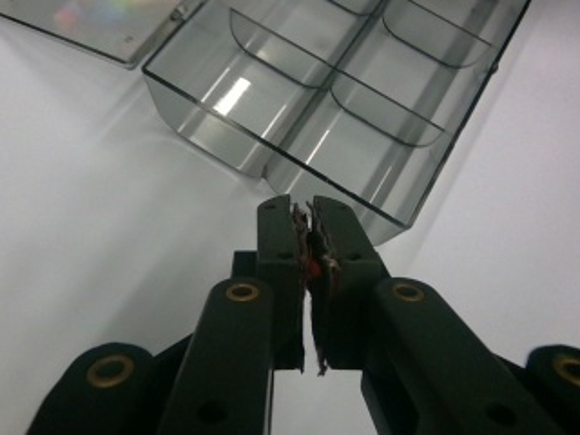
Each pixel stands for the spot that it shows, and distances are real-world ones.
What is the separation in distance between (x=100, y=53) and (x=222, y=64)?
6.2 centimetres

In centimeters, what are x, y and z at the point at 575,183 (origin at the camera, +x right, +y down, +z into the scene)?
(15.3, -1.8, 22.0)

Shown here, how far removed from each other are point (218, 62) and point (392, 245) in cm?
13.1

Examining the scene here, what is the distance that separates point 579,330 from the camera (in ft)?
0.643

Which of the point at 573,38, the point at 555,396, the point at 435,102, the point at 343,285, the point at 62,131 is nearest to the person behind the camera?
the point at 555,396

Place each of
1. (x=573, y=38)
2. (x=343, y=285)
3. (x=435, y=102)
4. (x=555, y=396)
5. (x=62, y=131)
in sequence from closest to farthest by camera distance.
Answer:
(x=555, y=396) < (x=343, y=285) < (x=62, y=131) < (x=435, y=102) < (x=573, y=38)

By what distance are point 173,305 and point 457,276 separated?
0.135 meters

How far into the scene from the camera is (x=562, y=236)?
209 millimetres

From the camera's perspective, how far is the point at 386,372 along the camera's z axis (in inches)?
2.78

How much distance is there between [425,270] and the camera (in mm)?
194

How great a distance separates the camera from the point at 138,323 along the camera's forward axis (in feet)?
0.555

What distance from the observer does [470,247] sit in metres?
0.200

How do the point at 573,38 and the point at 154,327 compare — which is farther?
the point at 573,38

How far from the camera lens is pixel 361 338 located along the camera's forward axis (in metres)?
0.079

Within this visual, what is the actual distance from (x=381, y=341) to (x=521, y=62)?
23.6 cm

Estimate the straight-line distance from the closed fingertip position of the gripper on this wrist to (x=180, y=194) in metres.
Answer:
0.094

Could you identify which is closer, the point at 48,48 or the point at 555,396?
the point at 555,396

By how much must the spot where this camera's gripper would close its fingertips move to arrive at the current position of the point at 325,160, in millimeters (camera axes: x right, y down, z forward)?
(15, -36, 87)

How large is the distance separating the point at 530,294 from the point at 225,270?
14.8 centimetres

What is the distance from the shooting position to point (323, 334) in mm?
81

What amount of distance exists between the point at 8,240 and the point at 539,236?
0.258 meters

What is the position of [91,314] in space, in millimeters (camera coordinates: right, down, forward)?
(-87, 43, 167)

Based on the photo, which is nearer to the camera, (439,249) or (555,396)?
(555,396)

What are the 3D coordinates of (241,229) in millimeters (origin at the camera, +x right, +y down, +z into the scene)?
(-23, 6, 187)

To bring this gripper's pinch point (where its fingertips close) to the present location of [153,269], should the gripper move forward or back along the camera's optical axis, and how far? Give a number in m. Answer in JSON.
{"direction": "forward", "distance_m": 0.062}

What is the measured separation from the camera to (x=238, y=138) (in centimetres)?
16.0

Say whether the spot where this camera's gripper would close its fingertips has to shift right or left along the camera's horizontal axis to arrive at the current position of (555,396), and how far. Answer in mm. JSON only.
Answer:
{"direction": "right", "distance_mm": 33}
